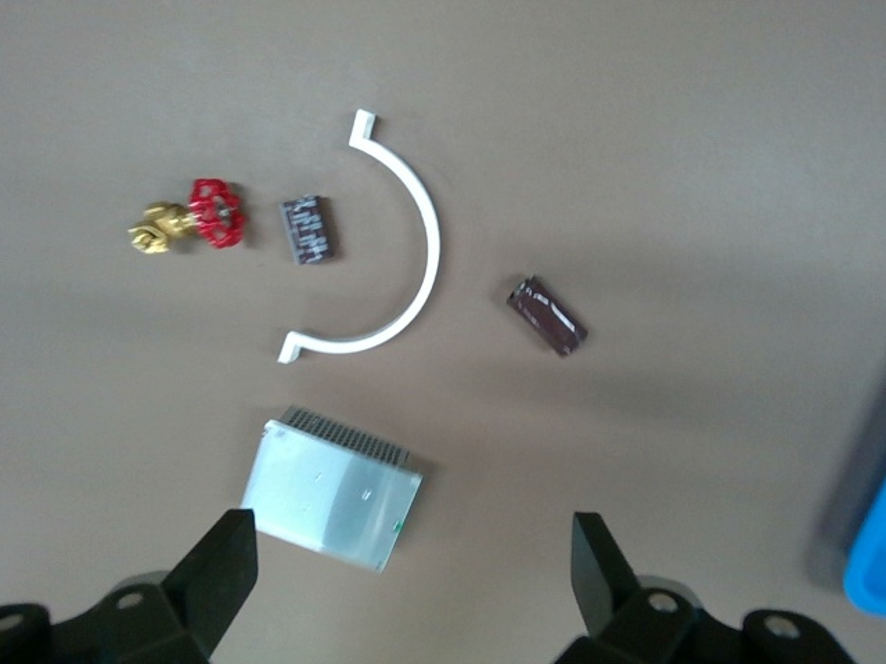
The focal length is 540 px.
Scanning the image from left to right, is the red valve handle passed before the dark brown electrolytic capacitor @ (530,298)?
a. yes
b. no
a. yes
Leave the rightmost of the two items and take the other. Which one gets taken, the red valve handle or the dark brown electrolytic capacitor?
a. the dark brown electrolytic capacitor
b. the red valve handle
b. the red valve handle
